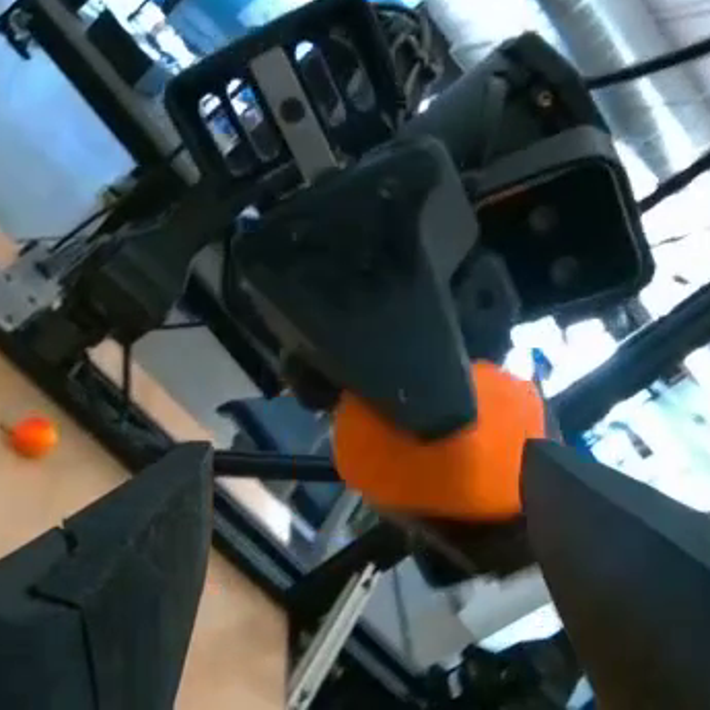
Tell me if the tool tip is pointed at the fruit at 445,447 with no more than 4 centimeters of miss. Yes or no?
Yes.
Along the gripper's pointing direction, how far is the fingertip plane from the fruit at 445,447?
~11 millimeters.
